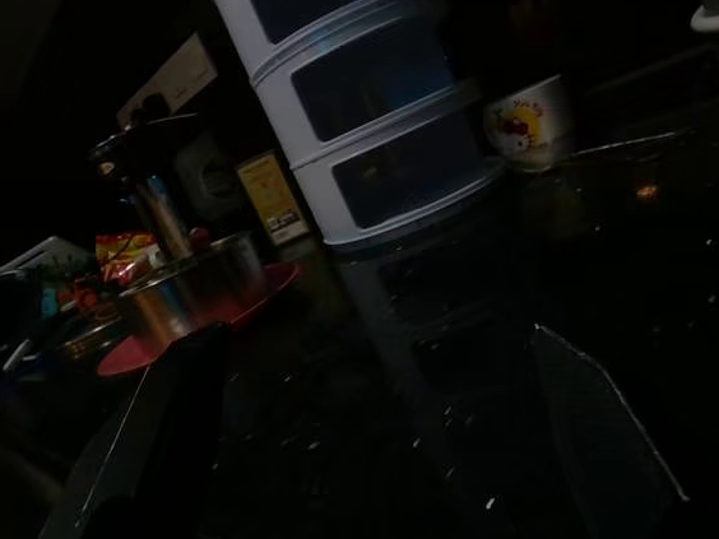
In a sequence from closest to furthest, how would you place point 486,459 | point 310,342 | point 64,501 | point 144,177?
point 64,501, point 486,459, point 310,342, point 144,177

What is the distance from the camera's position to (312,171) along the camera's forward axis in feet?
1.85

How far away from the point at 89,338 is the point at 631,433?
855 mm

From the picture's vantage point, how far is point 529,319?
0.24 metres

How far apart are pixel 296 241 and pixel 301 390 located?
1.880ft

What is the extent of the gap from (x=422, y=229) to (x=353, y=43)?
0.20m

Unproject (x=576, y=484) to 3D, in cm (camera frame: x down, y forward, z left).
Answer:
(3.6, 8.9, -3.7)

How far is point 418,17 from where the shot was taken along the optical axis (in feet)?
1.67

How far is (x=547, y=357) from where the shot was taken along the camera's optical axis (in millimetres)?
101

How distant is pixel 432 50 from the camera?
2.108ft

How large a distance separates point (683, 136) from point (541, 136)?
14.2cm

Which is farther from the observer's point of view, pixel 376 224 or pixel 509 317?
pixel 376 224

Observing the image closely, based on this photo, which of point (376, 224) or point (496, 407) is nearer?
point (496, 407)

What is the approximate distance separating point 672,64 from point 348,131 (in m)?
0.34

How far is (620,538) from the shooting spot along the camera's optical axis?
75 millimetres

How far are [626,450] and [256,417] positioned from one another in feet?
0.77

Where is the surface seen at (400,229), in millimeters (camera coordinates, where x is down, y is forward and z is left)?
(-42, 548, -42)

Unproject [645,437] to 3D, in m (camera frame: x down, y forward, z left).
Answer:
(0.023, 0.073, -0.039)

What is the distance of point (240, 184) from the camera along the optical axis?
0.84 meters

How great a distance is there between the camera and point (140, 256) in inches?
42.88

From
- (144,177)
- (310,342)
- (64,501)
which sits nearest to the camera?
(64,501)

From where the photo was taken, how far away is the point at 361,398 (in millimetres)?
254

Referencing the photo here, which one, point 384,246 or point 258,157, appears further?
point 258,157
